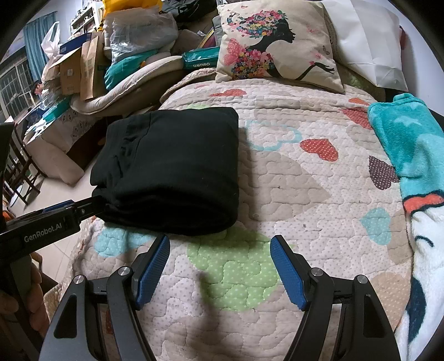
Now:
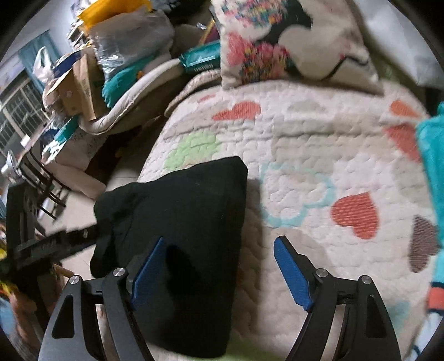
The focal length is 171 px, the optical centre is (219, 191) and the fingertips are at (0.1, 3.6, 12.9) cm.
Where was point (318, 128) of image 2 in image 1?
[288, 104]
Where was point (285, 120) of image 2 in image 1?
[265, 98]
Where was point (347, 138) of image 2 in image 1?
[310, 112]
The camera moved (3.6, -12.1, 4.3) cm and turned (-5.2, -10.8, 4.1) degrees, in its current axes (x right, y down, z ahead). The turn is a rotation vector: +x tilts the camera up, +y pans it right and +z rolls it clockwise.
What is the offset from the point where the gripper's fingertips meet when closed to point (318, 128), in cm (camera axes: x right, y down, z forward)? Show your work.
Same point in image 1: (288, 104)
Lens distortion: too large to triangulate
Depth: about 20.3 cm
Right of the camera: about 14.1 cm
Down from the camera: about -8.9 cm
Offset = (right, down, depth) - fingertips = (14.1, -8.9, 20.3) - (0.1, 3.6, 12.9) = (14.0, -12.5, 7.4) cm
Is that point where the fingertips would close? no
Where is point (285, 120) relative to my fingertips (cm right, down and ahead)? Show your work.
Same point in image 1: (265, 98)
Lens distortion: too large to triangulate
Depth: about 22.7 cm
Right of the camera: about 9.9 cm
Down from the camera: about -10.6 cm
Offset = (right, down, depth) - fingertips = (9.9, -10.6, 22.7) - (0.1, 3.6, 12.9) = (9.8, -14.2, 9.8) cm
Is that point where the fingertips would close? no
